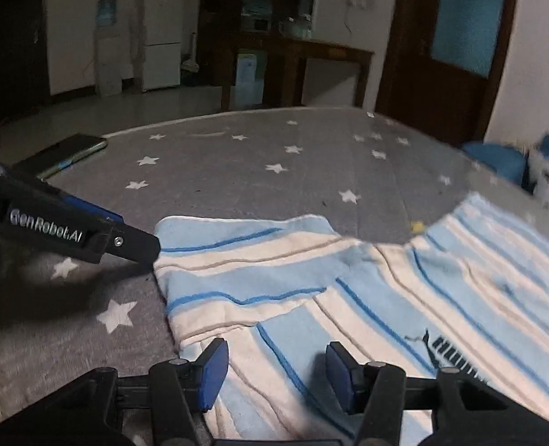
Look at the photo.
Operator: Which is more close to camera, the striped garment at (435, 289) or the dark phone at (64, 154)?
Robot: striped garment
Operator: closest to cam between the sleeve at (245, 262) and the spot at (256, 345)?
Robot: spot at (256, 345)
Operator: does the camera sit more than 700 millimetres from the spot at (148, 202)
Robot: No.
